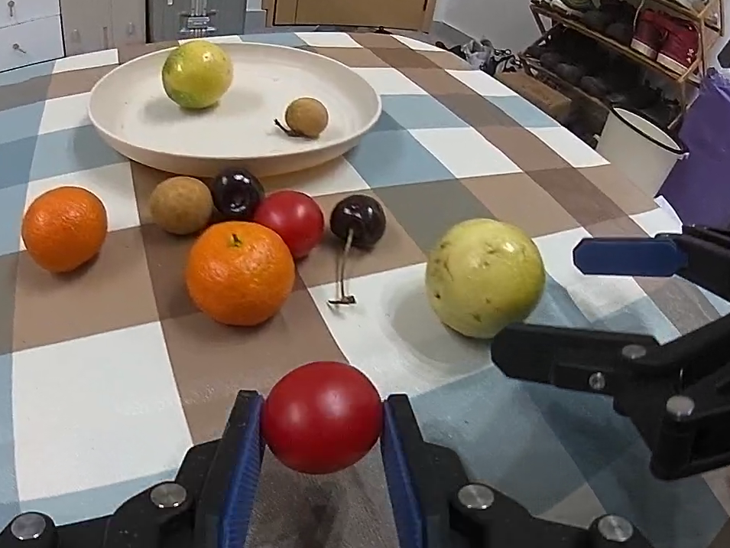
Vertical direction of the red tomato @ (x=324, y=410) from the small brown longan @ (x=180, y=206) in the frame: down
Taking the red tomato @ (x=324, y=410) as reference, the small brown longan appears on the left side in the photo.
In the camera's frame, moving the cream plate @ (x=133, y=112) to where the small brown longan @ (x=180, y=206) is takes 7.9 centimeters right, 9.9 centimeters down and 10.7 centimeters back.
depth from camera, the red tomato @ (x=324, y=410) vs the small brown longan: closer
